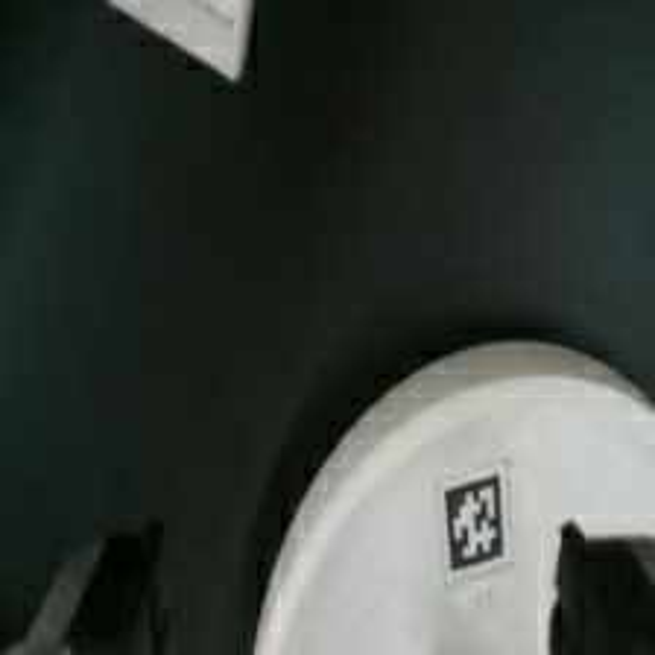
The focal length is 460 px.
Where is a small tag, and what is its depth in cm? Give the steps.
Pixel: (475, 510)
Endpoints: (441, 525), (509, 519)
Size in the image = √((509 − 441)² + (525 − 519)²) = 68 px
True size ≈ 2.6 cm
Distance = focal length × true size / size in the image = 460 × 2.6 / 68 = 17.6 cm
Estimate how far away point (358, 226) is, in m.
0.157
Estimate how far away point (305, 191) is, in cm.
15.4
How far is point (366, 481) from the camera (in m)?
0.155
